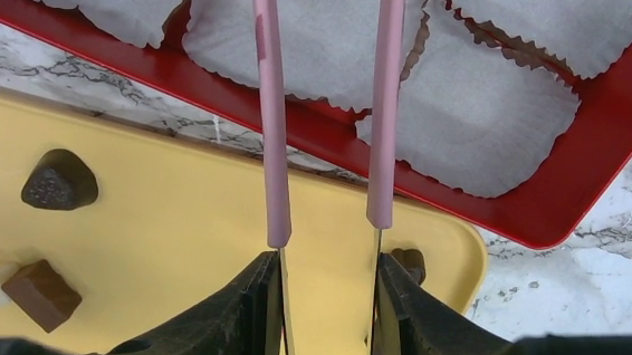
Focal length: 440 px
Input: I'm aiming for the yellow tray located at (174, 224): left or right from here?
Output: Left.
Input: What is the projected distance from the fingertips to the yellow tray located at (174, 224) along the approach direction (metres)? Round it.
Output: 0.06 metres.
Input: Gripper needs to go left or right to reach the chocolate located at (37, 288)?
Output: Left.
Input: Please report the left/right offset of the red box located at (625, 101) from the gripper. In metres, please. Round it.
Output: 0.11 metres to the right.
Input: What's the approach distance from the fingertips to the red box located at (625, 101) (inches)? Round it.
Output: 2 inches.
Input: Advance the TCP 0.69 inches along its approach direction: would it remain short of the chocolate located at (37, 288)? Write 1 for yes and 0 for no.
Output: 1
